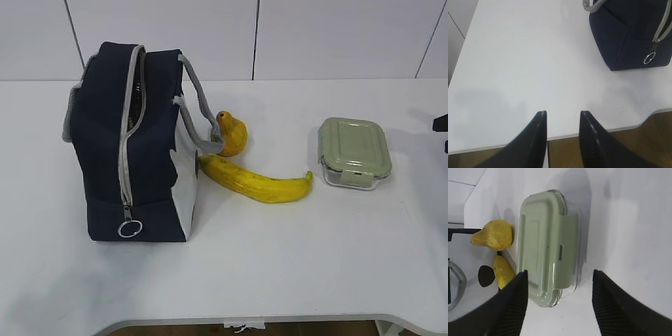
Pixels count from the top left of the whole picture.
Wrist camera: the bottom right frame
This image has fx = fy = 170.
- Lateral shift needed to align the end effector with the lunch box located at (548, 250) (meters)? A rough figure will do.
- left 0.01 meters
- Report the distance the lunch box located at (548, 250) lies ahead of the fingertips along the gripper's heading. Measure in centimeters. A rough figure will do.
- 8 centimeters
